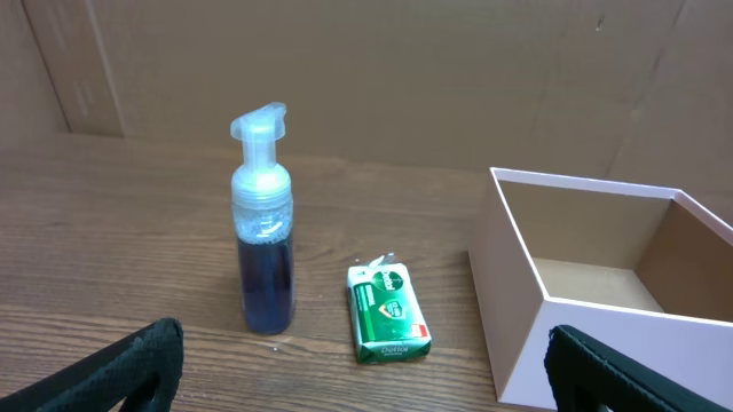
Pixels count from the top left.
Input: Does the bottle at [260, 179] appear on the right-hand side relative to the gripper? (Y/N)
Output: N
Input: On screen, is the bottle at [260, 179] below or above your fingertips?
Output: above
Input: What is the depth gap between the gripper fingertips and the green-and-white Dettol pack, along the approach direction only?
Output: 0.143m
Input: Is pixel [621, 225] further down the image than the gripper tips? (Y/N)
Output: N
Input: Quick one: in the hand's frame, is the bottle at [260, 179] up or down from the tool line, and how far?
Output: down: 0.023m
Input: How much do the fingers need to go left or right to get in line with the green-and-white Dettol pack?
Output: right: 0.018m
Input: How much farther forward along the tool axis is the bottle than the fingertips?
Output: 0.167m
